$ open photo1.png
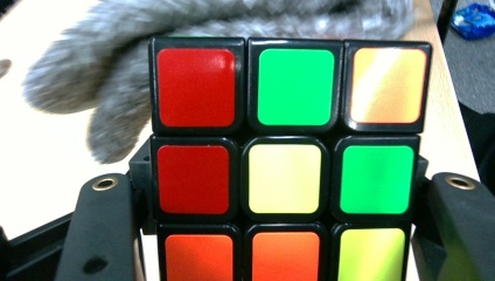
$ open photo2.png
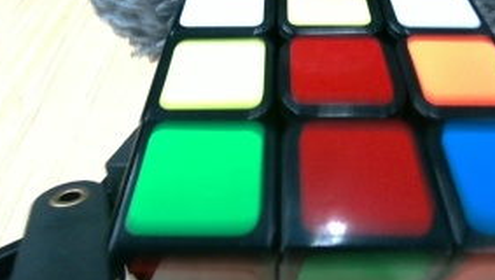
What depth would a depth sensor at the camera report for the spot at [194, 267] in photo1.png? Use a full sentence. Relative to the camera, the spot at [194, 267] in photo1.png sits at a depth of 2.9 inches.
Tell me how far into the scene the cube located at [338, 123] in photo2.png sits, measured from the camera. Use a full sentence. The camera sees the cube located at [338, 123] in photo2.png at a depth of 2.6 inches.
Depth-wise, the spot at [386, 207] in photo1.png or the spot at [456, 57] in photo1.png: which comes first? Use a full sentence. For the spot at [386, 207] in photo1.png versus the spot at [456, 57] in photo1.png, closer to the camera is the spot at [386, 207] in photo1.png.
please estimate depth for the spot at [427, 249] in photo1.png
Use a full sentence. The distance between the lens and the spot at [427, 249] in photo1.png is 2.7 inches.
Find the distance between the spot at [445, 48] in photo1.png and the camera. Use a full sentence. The spot at [445, 48] in photo1.png has a depth from the camera of 42.7 inches.
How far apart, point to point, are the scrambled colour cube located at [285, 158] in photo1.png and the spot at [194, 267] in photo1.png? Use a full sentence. The segment joining the scrambled colour cube located at [285, 158] in photo1.png and the spot at [194, 267] in photo1.png has a length of 1.6 inches.
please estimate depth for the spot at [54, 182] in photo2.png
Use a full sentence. Measured from the camera, the spot at [54, 182] in photo2.png is 9.3 inches away.
